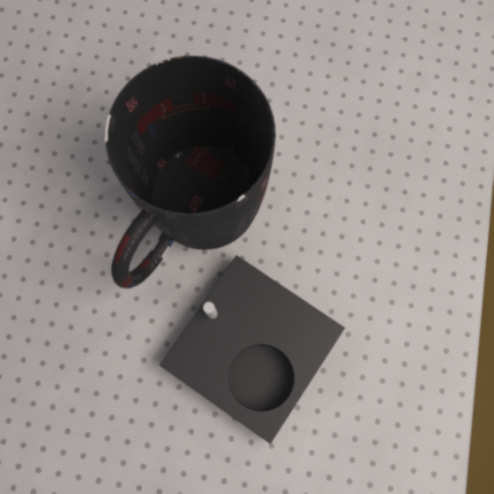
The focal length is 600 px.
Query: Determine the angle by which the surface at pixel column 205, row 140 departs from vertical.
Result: about 6 deg
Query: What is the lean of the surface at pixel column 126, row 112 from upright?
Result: about 1 deg
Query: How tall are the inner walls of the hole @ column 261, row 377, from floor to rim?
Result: about 1.8cm
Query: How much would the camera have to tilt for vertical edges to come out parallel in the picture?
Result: about 78 deg
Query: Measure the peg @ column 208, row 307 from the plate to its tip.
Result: about 3.6cm
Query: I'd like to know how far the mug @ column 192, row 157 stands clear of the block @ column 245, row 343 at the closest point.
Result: about 1.0cm
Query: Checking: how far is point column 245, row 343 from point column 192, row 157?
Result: about 13.8cm
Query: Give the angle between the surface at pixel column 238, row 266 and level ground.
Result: about 0 deg
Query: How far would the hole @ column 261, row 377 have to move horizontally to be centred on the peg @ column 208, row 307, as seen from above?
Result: about 5.1cm
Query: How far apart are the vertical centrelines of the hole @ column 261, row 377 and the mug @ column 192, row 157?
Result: about 13.1cm
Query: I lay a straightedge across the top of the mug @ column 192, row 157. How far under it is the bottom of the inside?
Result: about 11.2cm
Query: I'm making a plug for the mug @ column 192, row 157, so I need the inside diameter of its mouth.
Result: about 8.7cm
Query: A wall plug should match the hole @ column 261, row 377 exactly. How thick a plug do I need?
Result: about 4.2cm
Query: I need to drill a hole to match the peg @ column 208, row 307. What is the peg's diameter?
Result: about 0.6cm
